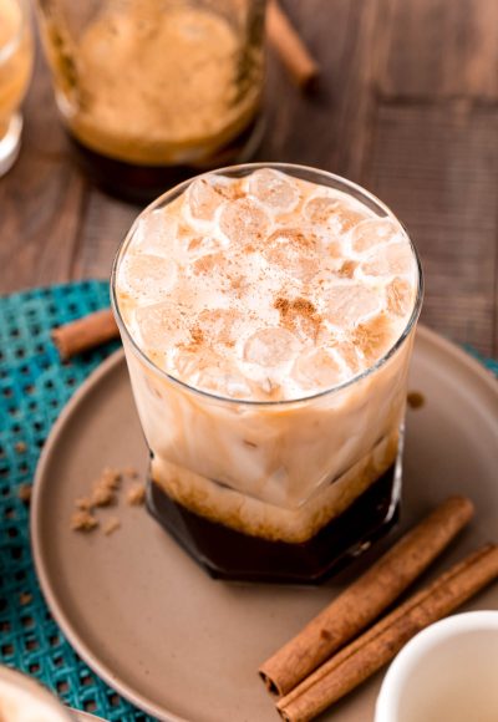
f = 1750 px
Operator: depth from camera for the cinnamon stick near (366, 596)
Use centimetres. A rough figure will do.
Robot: Approximately 52 cm.
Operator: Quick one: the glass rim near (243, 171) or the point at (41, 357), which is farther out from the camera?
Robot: The farther one is the point at (41, 357).
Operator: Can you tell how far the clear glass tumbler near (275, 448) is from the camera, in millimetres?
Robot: I'd estimate 470 mm.
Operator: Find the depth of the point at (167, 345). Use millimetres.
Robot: Maybe 472 mm.
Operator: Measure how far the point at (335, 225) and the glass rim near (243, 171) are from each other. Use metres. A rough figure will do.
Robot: About 0.04 m.
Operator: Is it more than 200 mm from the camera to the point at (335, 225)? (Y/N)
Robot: Y.
